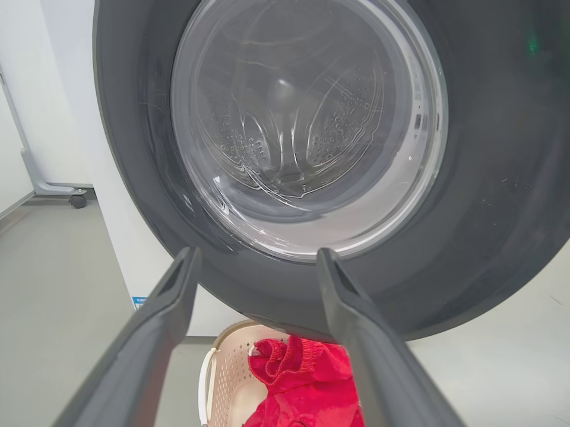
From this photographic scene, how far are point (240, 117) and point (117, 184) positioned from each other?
8.13 inches

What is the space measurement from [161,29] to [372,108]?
0.27m

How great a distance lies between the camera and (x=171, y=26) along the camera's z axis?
305mm

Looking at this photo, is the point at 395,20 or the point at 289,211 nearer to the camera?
the point at 395,20

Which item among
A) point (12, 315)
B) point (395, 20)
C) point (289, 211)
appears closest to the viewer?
point (395, 20)

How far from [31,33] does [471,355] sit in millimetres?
1272

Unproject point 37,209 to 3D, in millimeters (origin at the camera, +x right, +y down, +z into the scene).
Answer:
(-904, -13, 983)

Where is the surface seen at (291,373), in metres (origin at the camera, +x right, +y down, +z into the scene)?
(0.010, 0.240, 0.437)

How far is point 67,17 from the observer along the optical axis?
29.8cm

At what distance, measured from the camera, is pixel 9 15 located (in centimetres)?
63.5

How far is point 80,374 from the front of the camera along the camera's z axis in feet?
1.68

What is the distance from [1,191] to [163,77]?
0.83m

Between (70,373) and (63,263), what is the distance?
14.88 inches

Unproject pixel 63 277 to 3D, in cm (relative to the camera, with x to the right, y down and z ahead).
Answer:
(-59.6, 17.4, 73.4)

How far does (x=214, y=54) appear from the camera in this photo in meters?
0.34

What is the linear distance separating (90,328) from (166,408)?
0.27 meters

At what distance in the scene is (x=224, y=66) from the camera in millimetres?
357

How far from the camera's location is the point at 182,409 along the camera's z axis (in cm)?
47.9

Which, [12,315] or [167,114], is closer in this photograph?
[167,114]

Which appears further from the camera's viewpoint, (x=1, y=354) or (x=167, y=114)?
(x=1, y=354)

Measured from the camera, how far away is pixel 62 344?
1.869ft

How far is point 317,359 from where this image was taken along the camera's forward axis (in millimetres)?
433

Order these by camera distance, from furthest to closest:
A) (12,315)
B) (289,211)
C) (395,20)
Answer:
(12,315), (289,211), (395,20)
